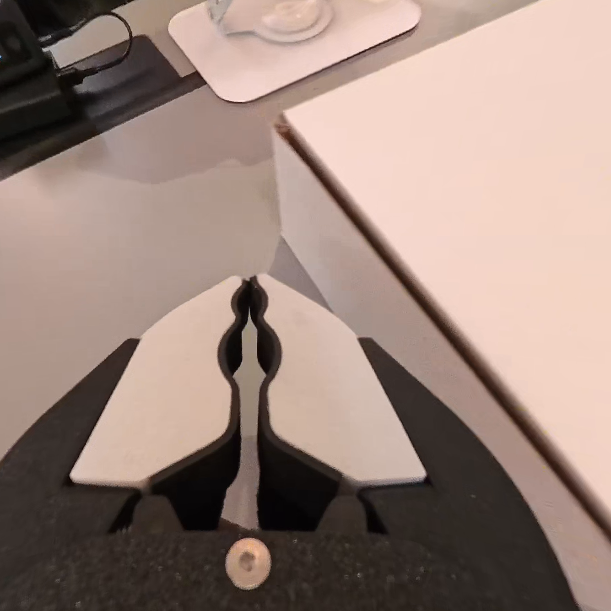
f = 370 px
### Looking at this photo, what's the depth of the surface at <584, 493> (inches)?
about 4.8 in

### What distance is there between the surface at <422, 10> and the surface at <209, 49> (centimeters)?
about 22.1 cm

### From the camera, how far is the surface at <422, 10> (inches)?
about 15.7 in

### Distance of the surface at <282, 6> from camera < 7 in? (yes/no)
no

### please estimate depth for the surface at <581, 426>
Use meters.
about 0.128 m

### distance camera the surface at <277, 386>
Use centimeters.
about 8.1 cm

